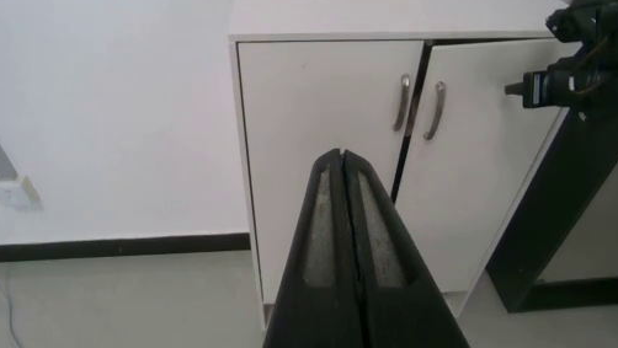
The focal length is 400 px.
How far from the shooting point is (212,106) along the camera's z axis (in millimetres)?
844

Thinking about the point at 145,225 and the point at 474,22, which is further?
the point at 145,225

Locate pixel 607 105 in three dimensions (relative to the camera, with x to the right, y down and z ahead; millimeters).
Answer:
(306, -71, 413)

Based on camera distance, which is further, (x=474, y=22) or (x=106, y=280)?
(x=106, y=280)

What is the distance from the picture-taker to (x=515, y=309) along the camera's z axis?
40.05 inches

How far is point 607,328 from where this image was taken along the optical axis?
1.045 meters

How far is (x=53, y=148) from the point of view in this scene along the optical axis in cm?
87.3

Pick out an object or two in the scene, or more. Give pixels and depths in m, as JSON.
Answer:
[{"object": "cabinet", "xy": [384, 4], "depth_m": 0.561}]

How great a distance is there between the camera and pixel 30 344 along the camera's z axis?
3.100 feet

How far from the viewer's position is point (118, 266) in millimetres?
1098

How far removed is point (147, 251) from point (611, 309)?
1.279 meters

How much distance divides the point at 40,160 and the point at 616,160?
3.725 feet

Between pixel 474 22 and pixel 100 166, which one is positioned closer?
pixel 474 22

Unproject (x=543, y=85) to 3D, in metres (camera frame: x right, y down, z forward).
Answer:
(0.266, -0.101, 0.458)

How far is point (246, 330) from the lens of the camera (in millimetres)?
988

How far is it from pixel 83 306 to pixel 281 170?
0.749m

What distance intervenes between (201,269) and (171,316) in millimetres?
144

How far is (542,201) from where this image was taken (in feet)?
2.808
